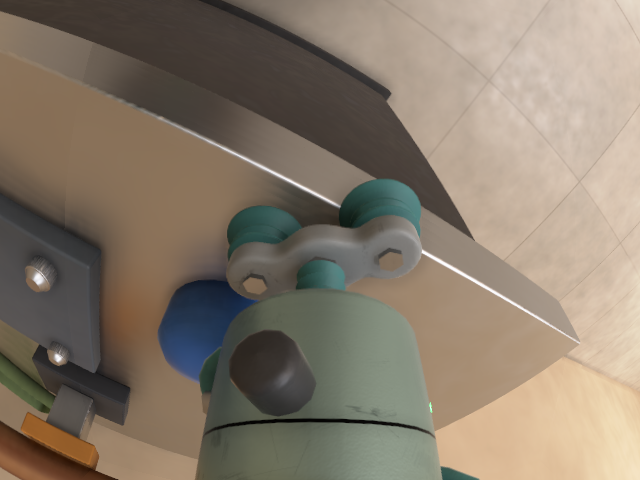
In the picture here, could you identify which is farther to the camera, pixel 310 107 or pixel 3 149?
pixel 310 107

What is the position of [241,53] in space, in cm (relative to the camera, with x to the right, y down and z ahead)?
(-10.1, -23.9, 36.2)

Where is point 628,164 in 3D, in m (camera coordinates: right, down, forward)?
(1.299, -0.318, 0.905)

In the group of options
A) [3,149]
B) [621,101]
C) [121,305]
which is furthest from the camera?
[621,101]

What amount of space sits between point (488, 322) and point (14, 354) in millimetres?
473

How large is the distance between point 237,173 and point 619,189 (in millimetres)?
1604

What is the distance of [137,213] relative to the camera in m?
0.127

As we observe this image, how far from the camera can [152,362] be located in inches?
8.14

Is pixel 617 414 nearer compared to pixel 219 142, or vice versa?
pixel 219 142

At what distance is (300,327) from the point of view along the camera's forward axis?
0.061 metres

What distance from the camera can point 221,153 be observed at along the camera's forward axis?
11.1 centimetres

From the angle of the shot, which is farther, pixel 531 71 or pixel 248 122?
pixel 531 71

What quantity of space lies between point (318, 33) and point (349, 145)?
0.648 m

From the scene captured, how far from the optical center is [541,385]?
132.7 centimetres

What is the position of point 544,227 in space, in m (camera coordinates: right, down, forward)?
(0.924, -0.051, 1.119)

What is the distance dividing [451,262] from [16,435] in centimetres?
37.0

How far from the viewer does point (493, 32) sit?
2.310 feet

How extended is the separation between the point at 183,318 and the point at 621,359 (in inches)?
145.47

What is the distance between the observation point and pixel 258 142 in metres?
0.126

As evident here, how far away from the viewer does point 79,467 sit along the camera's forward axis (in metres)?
0.180

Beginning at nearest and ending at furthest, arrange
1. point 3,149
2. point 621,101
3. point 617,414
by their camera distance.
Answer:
point 3,149 < point 621,101 < point 617,414

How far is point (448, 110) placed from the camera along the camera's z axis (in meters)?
0.867

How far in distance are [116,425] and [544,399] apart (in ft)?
5.849
